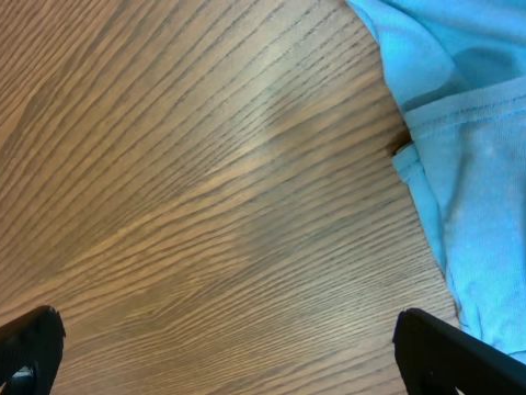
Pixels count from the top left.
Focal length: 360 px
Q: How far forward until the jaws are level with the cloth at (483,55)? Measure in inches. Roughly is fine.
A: 5 inches
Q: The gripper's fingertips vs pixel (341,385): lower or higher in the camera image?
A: higher
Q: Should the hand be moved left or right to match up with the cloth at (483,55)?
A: right
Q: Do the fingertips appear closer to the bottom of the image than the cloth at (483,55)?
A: yes
